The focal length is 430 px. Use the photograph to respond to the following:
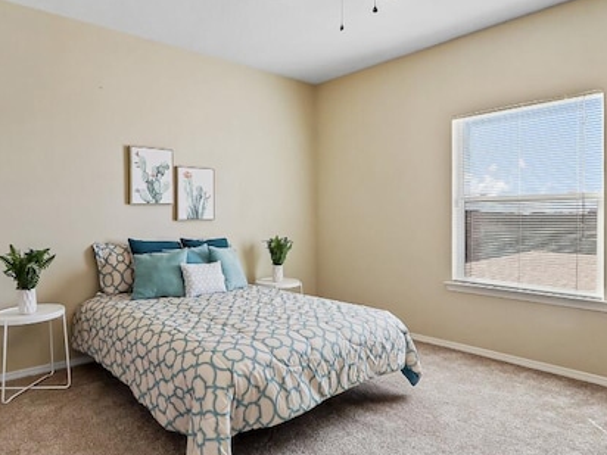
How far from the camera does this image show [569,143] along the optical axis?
3313 millimetres

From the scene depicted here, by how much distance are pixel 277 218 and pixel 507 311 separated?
2.36m

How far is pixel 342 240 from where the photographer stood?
4.85 m

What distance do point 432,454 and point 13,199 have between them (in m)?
3.14

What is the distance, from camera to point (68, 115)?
10.5 feet

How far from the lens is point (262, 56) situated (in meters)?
4.13

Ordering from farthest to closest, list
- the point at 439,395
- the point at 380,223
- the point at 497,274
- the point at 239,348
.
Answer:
the point at 380,223, the point at 497,274, the point at 439,395, the point at 239,348

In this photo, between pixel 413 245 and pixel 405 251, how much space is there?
10 centimetres

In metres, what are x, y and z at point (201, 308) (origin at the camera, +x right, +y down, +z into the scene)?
(-0.71, 0.55, 2.88)

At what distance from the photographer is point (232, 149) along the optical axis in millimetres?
4293

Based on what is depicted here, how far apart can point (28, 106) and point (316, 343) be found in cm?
270

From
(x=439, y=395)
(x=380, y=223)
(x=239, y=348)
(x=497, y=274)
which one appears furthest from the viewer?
(x=380, y=223)

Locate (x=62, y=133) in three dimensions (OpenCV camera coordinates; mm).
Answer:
(-1893, -743, 3173)

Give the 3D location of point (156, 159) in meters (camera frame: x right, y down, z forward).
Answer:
(-1.32, -0.61, 3.71)

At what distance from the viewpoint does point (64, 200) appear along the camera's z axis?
3.20 m

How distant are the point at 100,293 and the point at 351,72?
3.37m

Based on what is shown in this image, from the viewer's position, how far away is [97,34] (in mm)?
3318

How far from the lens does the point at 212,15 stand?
3.20m

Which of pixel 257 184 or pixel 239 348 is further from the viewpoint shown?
pixel 257 184

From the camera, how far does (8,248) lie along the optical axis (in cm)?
293

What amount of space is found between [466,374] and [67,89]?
3.76 meters

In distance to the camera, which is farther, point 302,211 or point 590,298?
point 302,211

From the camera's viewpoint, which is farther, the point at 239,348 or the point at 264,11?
the point at 264,11
